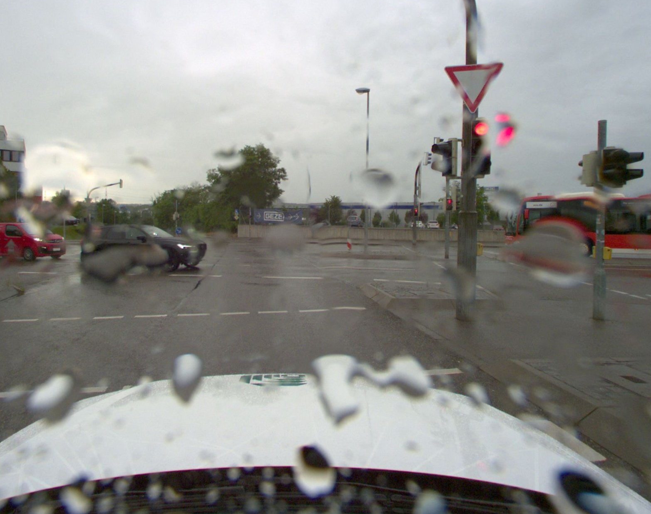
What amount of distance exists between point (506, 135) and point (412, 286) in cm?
386

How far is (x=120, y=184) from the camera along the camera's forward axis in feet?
128

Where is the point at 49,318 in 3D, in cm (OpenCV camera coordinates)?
(-457, 102, 618)

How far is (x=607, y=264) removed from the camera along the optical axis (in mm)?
3376

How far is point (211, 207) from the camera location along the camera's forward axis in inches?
2715

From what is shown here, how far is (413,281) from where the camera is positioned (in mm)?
10895

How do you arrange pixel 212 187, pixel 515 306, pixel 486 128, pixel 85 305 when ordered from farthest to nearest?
pixel 212 187 → pixel 515 306 → pixel 85 305 → pixel 486 128

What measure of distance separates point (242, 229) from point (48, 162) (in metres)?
20.8

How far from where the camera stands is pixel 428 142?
672 centimetres

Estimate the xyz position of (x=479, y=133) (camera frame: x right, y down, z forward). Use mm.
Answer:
(2278, -1859, 6386)

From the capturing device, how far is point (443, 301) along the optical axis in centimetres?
797

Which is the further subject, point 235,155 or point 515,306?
point 235,155

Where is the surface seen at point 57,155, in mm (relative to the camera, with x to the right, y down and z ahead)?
(-25190, -9292, 33982)

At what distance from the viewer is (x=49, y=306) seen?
7149 mm

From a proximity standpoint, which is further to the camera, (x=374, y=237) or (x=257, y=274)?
(x=374, y=237)

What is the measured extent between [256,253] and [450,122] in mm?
15578

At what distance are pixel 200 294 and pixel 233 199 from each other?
1948 inches

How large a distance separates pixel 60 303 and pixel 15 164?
64.5 metres

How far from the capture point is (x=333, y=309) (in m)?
7.20

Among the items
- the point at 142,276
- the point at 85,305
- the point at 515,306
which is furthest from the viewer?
the point at 142,276

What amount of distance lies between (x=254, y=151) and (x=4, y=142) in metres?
39.8

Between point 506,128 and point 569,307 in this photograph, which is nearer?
point 506,128

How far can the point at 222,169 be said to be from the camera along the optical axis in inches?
2007
